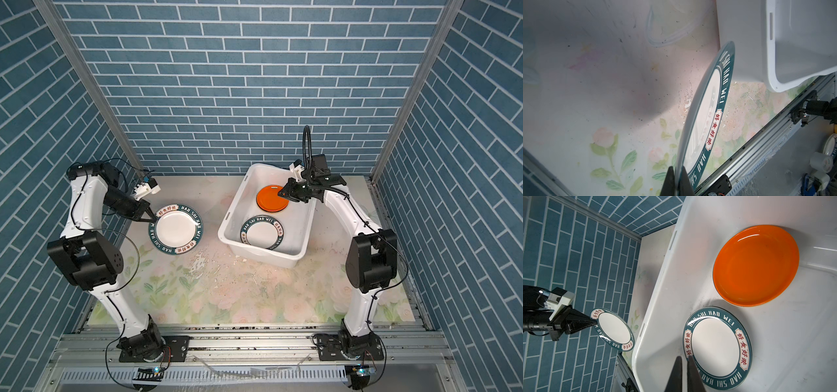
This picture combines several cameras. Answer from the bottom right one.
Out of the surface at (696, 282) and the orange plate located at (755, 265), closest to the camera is the orange plate located at (755, 265).
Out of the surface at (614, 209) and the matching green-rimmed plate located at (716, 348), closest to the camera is the matching green-rimmed plate located at (716, 348).
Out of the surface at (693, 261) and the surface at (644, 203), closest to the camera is the surface at (693, 261).
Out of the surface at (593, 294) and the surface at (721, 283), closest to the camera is the surface at (721, 283).
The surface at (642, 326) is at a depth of 10.8 inches.
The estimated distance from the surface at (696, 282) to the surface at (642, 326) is 7.0 inches.
